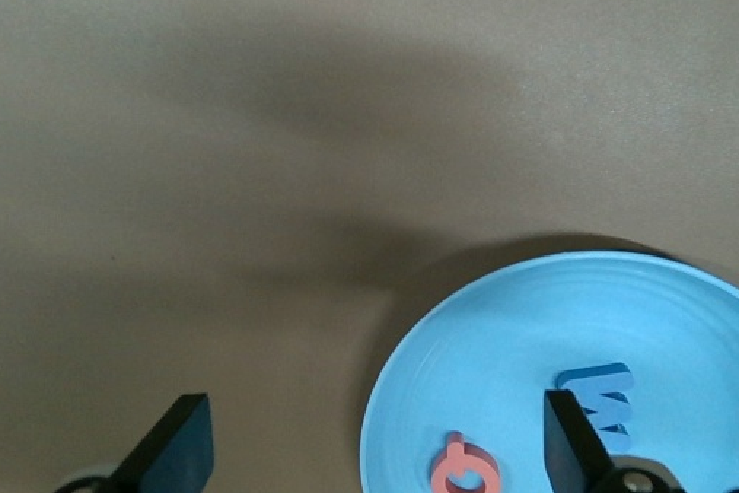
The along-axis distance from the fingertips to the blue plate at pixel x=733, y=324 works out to 6.6 cm.
